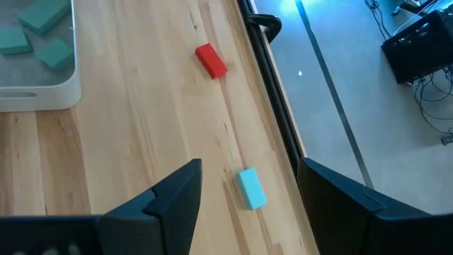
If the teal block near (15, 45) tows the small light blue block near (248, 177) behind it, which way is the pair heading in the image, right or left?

left

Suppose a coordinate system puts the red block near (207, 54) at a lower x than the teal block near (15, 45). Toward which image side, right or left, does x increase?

left

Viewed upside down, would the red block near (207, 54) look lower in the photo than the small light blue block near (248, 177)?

yes

